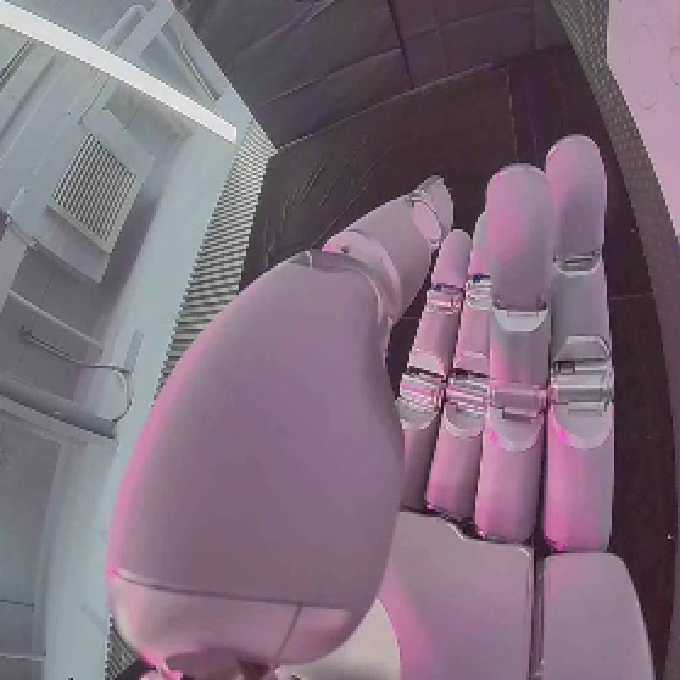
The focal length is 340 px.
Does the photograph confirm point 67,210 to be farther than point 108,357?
No

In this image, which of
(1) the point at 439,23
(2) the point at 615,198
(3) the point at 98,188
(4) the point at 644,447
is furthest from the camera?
(3) the point at 98,188

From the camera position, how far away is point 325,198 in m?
1.187

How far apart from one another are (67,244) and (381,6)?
1.825 m

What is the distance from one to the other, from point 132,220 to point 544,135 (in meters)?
2.284

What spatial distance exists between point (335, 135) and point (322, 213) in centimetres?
34.8

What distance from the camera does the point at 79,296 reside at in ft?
5.456

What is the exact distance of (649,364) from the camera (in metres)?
0.619

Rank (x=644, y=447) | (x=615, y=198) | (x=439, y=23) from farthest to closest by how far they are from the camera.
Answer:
1. (x=439, y=23)
2. (x=615, y=198)
3. (x=644, y=447)

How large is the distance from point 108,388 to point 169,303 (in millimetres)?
581

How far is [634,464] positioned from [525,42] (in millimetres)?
1207

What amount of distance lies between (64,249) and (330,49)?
161.4 centimetres

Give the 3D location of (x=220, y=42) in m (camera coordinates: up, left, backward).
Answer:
(0.976, 0.510, -1.103)

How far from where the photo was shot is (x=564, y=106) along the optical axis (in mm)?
833

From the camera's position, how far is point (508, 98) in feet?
3.095

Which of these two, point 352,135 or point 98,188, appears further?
point 98,188

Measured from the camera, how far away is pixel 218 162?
1893mm

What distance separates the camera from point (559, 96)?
851 millimetres

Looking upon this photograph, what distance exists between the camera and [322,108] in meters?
1.311

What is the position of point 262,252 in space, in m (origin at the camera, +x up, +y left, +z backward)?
(0.276, 0.310, -1.265)

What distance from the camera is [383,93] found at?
121.8 centimetres

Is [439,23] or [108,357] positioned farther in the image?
[108,357]

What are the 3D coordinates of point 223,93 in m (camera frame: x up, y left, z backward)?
(1.450, 0.889, -2.104)
